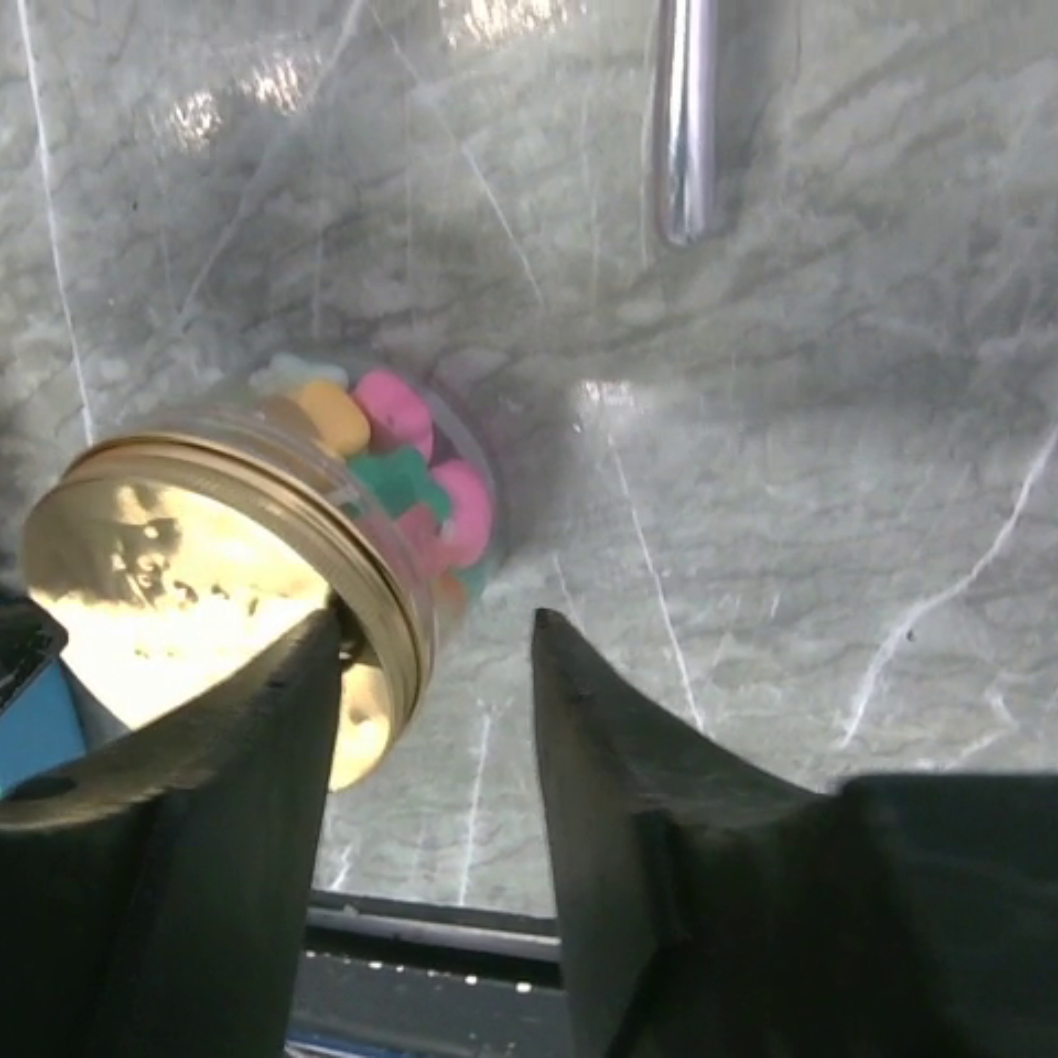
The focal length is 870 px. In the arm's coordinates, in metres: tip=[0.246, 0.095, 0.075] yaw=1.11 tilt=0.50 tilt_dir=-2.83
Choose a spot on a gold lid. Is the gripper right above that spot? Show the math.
Gold lid: pixel (175, 556)
Going straight down, the gripper lands at: (546, 470)
Error right in the picture ≈ -0.048 m
Error up in the picture ≈ 0.009 m (measured in the arm's xy plane; from this camera angle, the point appears below the landing spot)
Picture right, in the arm's axes = (cos(yaw), sin(yaw)) = (cos(1.11), sin(1.11)) = (0.445, 0.896)
Picture up, in the arm's axes = (-sin(yaw), cos(yaw)) = (-0.896, 0.445)
Move = error right × picture right + error up × picture up = -0.048 × (0.445, 0.896) + 0.009 × (-0.896, 0.445) = (-0.029, -0.039) m
Goal = tip + move = (0.246, 0.095) + (-0.029, -0.039) = (0.217, 0.056) m
Distance to move = √((-0.029)² + (-0.039)²) = 0.049 m
Lined up (within 0.02 m)? 0.049 ≥ 0.02, so no
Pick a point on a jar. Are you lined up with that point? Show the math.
Jar: pixel (311, 486)
Going straight down, the gripper lands at: (546, 470)
Error right in the picture ≈ -0.025 m
Error up in the picture ≈ 0.021 m
Picture right, in the arm's axes = (cos(yaw), sin(yaw)) = (cos(1.11), sin(1.11)) = (0.445, 0.896)
Picture up, in the arm's axes = (-sin(yaw), cos(yaw)) = (-0.896, 0.445)
Move = error right × picture right + error up × picture up = -0.025 × (0.445, 0.896) + 0.021 × (-0.896, 0.445) = (-0.030, -0.013) m
Goal = tip + move = (0.246, 0.095) + (-0.030, -0.013) = (0.216, 0.082) m
Distance to move = √((-0.030)² + (-0.013)²) = 0.033 m
Lined up (within 0.02 m)? 0.033 ≥ 0.02, so no
